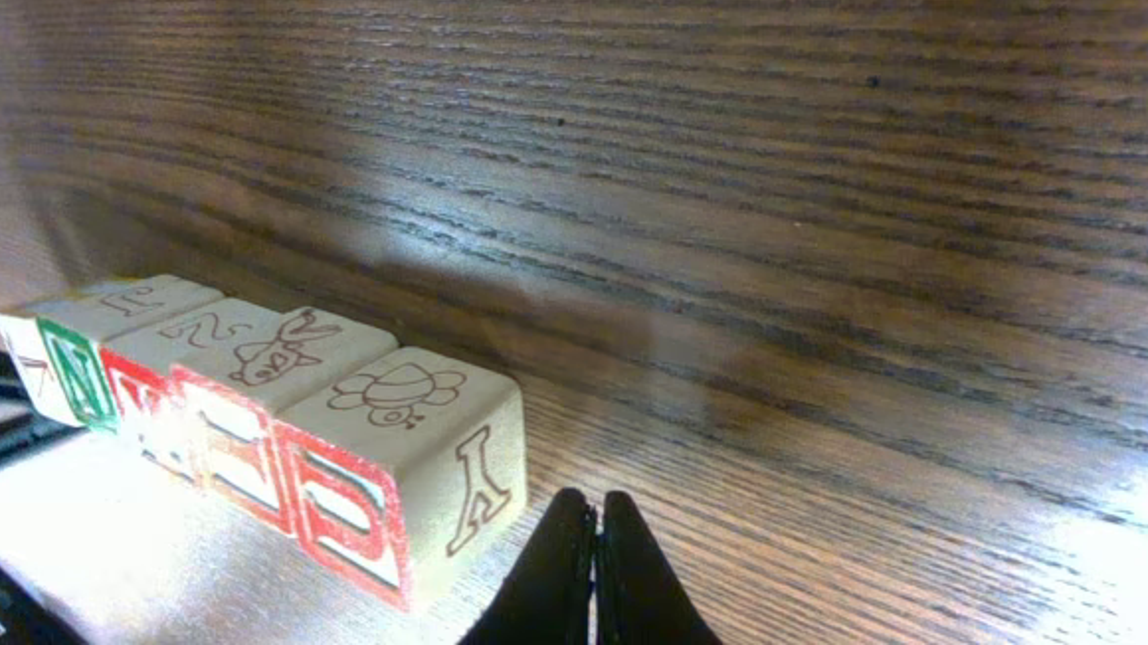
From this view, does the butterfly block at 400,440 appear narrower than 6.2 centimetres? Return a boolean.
true
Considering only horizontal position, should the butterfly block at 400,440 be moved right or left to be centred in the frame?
right
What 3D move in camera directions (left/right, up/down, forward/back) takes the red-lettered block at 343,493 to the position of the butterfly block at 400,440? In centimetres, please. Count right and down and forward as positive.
1.0, -0.9, -0.2
